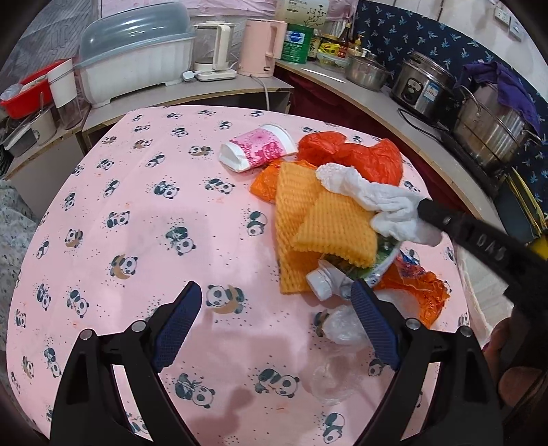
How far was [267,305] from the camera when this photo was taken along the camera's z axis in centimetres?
18.3

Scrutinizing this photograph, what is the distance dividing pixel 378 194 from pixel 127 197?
28.9 cm

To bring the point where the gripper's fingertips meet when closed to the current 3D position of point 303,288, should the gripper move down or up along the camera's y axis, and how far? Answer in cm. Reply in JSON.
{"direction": "down", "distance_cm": 2.6}

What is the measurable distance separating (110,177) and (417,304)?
16.23 inches

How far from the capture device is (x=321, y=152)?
0.845 feet

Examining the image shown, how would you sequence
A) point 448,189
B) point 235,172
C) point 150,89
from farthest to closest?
1. point 150,89
2. point 448,189
3. point 235,172

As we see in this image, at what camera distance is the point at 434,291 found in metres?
0.162

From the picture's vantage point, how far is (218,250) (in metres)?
0.207

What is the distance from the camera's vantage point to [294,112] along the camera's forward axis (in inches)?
32.28

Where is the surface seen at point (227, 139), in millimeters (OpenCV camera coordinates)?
(-80, -140, 330)

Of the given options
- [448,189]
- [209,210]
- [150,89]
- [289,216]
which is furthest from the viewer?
[150,89]

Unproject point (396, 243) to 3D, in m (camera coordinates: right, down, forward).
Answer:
(0.102, 0.017, 0.156)

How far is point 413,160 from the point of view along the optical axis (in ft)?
1.458

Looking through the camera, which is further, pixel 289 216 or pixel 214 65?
pixel 214 65

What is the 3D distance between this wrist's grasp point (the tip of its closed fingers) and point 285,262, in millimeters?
62

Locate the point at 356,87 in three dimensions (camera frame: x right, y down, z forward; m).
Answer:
(0.301, -0.495, 0.620)

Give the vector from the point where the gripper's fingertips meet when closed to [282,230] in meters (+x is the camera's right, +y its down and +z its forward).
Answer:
(0.007, -0.027, 0.071)

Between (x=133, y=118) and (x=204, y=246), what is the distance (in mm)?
388

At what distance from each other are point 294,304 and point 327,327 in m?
0.048

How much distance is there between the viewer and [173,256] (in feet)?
0.638

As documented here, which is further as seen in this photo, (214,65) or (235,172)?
(214,65)

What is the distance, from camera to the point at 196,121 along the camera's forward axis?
35.7 cm

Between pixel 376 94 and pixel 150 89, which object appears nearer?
pixel 150 89

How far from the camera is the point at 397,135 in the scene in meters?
0.447

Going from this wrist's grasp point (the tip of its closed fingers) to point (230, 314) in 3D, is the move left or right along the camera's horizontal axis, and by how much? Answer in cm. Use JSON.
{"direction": "left", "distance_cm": 3.9}

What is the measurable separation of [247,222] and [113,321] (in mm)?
182

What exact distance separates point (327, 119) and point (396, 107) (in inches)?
10.72
